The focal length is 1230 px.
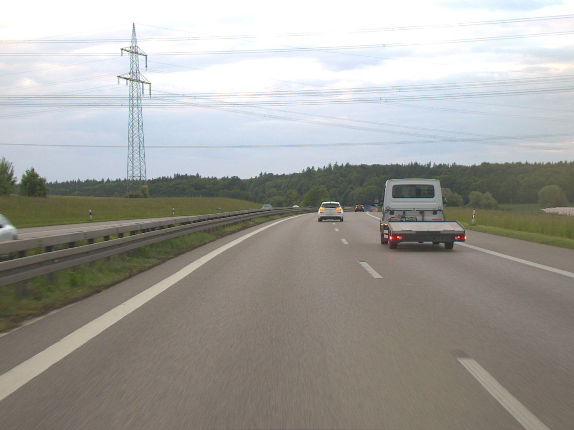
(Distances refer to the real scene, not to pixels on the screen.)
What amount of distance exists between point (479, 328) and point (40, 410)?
701cm

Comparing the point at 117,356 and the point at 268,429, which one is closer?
the point at 268,429

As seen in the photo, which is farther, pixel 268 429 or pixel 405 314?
pixel 405 314

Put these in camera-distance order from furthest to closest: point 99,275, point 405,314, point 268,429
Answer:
point 99,275, point 405,314, point 268,429

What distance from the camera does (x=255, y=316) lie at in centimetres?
1602

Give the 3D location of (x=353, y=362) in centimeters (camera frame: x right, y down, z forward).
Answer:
(63, 139, 1166)

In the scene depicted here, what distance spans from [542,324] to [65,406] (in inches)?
303

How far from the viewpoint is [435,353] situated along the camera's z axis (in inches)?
483

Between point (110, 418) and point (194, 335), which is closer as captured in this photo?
point (110, 418)

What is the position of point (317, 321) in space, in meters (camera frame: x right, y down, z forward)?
(0.38, 1.33, 15.44)

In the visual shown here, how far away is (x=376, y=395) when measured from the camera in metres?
9.71

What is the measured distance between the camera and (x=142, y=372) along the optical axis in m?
10.9

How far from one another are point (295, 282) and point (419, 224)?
1406cm

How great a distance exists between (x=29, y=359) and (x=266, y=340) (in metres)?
2.81

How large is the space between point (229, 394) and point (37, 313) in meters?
7.05

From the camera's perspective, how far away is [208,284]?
22.0 metres

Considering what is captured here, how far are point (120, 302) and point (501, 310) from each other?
5.52 meters

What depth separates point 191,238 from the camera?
38.1 metres

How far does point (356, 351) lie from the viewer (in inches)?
488

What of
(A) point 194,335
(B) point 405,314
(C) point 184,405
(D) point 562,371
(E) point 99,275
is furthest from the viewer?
(E) point 99,275

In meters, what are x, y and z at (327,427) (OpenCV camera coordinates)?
(0.27, 1.42, 8.25)

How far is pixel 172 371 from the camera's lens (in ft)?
36.0

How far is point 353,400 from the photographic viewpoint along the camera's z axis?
9.42 meters
